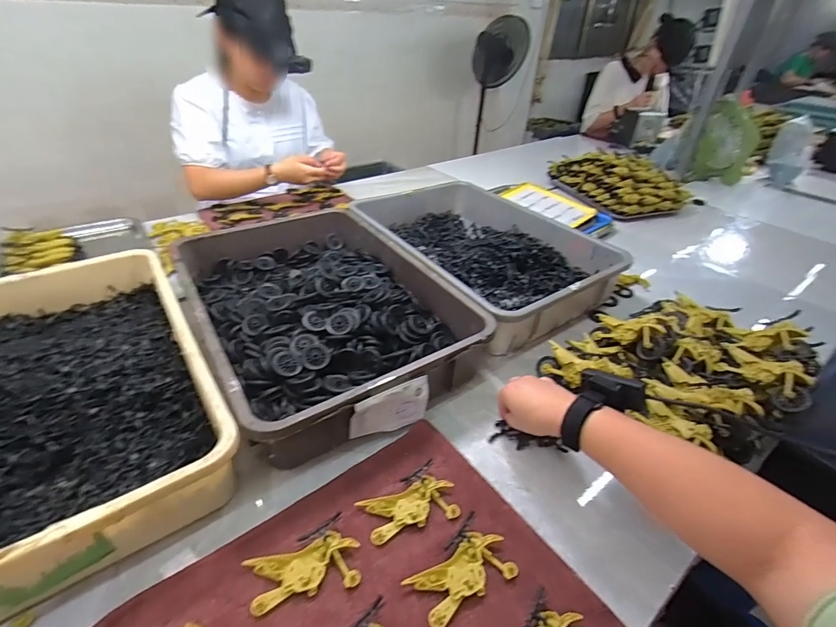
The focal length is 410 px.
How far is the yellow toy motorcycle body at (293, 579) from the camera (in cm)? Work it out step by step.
Edges: (249, 608), (361, 574)
Actual size ≈ 11.5 cm
Size in pixels = √((361 - 249)² + (608 - 574)²) = 117 px
Distance from the camera = focal length × actual size / size in pixels = 410 × 11.5 / 117 = 40.3 cm
